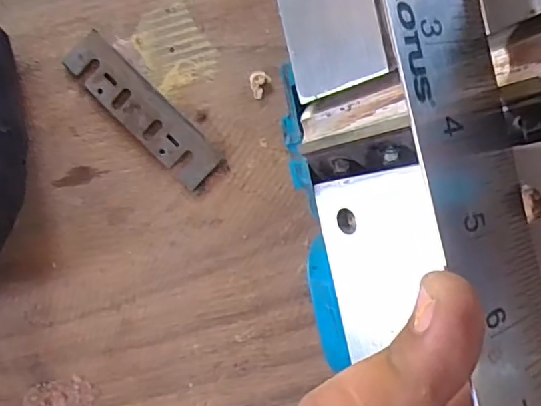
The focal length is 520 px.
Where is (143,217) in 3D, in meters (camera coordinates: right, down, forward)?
(-0.077, 0.009, 0.313)

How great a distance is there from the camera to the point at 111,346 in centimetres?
31.7

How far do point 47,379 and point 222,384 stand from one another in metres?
0.110

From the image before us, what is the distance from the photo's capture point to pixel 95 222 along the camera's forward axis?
12.40 inches

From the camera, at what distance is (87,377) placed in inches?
12.48

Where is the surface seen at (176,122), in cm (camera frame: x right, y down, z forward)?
(-5.6, -4.8, 30.7)

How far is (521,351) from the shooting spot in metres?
0.145

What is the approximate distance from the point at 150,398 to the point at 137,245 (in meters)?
0.093

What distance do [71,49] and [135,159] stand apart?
77 millimetres

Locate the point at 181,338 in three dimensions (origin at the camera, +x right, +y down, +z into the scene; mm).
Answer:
(-54, 82, 313)

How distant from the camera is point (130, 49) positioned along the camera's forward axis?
1.018 ft

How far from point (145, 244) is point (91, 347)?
0.238 feet

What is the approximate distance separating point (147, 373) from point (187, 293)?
0.055 m

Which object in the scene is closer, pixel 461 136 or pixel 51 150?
pixel 461 136

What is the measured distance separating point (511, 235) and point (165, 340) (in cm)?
22.4

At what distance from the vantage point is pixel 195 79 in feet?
1.012

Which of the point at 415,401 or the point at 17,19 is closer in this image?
the point at 415,401

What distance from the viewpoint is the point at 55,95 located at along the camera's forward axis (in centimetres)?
31.5

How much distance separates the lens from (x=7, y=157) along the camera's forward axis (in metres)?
0.288

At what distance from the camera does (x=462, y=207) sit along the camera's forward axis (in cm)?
13.7
